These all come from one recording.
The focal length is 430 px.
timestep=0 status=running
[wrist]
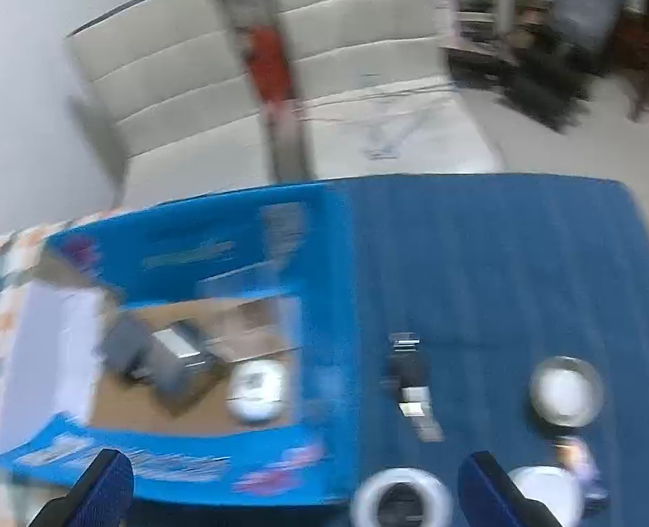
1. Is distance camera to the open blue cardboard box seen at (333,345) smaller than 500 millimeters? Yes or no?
yes
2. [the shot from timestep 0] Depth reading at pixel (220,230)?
about 389 millimeters
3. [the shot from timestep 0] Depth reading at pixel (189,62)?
about 956 millimeters
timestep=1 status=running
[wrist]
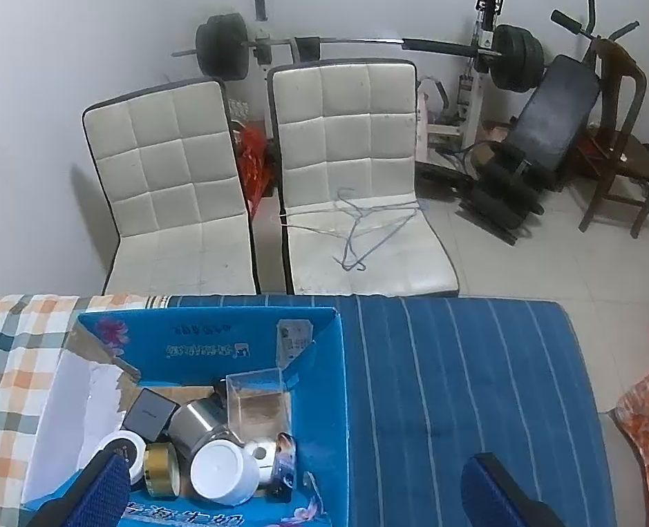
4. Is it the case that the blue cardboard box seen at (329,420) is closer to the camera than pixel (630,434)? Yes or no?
yes
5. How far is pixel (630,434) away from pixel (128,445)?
about 998 millimeters
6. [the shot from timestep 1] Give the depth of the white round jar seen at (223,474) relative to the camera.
about 396 millimeters
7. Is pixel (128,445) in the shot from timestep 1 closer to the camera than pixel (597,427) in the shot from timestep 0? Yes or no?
no
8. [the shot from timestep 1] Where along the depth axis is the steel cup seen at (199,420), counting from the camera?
about 437 millimeters
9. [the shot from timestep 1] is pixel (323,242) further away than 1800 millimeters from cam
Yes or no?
no
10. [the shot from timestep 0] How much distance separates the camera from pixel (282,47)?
about 972 millimeters
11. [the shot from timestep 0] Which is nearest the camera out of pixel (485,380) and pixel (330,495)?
pixel (330,495)
